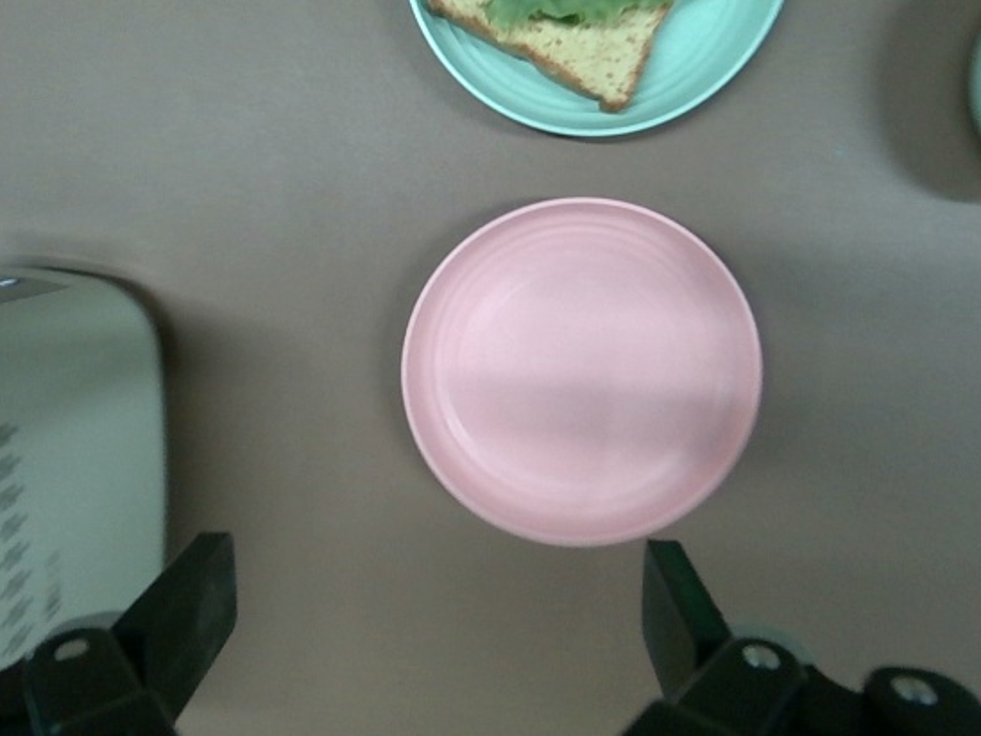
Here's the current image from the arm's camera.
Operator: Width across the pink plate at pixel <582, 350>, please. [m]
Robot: Looks like 0.201 m.
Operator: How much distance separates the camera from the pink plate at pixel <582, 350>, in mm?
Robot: That's 408 mm.
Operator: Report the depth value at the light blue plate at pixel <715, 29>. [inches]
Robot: Roughly 14.2 in from the viewpoint.
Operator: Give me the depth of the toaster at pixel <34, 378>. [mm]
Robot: 303 mm from the camera.
